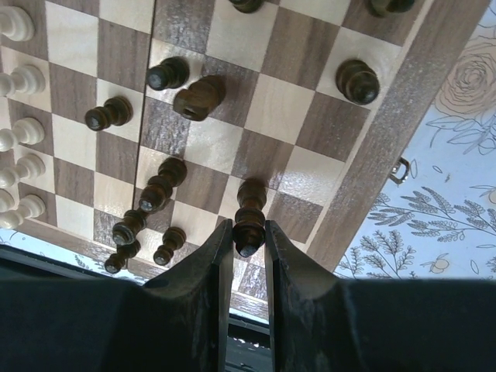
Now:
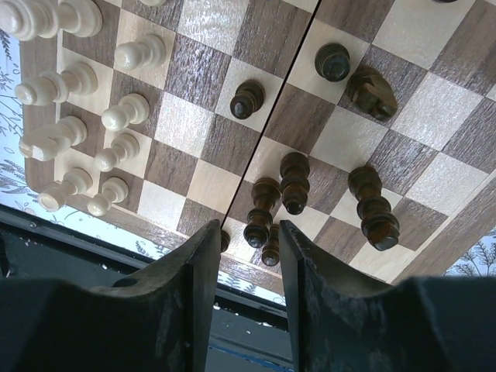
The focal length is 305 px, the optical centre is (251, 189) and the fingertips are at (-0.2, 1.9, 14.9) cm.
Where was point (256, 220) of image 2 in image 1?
[125, 221]
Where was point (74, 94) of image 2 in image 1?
out of view
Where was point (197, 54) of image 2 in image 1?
[69, 79]
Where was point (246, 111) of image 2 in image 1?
[99, 124]
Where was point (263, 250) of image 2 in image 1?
[156, 251]
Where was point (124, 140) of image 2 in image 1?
[26, 160]
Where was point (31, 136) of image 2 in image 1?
out of view
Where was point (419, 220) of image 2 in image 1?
[298, 212]
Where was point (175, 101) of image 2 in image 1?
[63, 122]
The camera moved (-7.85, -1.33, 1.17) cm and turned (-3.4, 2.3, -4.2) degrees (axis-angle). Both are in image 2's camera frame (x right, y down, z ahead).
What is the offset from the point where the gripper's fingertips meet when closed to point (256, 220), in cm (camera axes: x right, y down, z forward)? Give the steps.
In image 1: (125, 221)
Lens distortion: small
Corrected for the turn = (125, 221) rotated by (3.4, -2.3, 4.2) degrees = (110, 193)
Shift in x = 110 - 256 = -146 px
Pixels from centre = 110 - 251 = -141 px
Depth = (focal length · move right - pixels from centre · move ahead) / shift = (305 · (-7.85) - (-141) · 1.17) / (-146) = (-2394.25 - (-164.97)) / (-146) = -2229.28 / (-146) = 15.3 cm
Right of the camera = (x - centre x) · depth / focal length = (256 - 251) · 15.3 / 305 = 0.3 cm
Down from the camera = (y - centre y) · depth / focal length = (220 - 189) · 15.3 / 305 = 1.6 cm
Offset = (right, down, depth) - fingertips = (0.3, 1.6, 15.3) - (-0.2, 1.9, 14.9) = (0.5, -0.3, 0.4) cm
Between the fingers? yes
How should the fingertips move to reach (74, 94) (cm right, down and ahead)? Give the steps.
In image 1: out of view, so can't triangulate
Depth ≈ 16.2 cm
Right of the camera = (x - centre x) · depth / focal length = (74 - 251) · 16.2 / 305 = -9.4 cm
Down from the camera = (y - centre y) · depth / focal length = (94 - 189) · 16.2 / 305 = -5.0 cm
Offset = (right, down, depth) - fingertips = (-9.4, -5.0, 16.2) - (-0.2, 1.9, 14.9) = (-9.2, -6.9, 1.3) cm
Between the fingers? no
